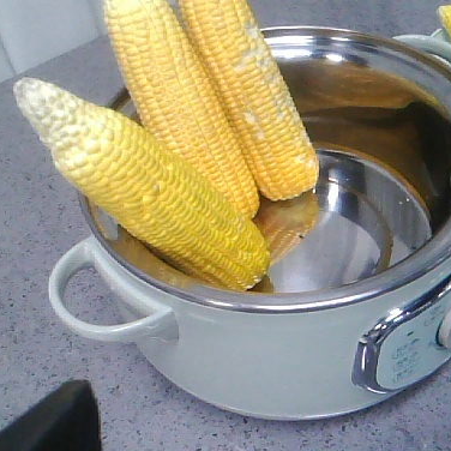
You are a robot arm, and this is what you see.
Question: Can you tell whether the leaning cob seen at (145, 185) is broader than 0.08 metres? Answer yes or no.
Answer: No

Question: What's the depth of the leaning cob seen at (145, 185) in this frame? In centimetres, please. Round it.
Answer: Around 28 centimetres

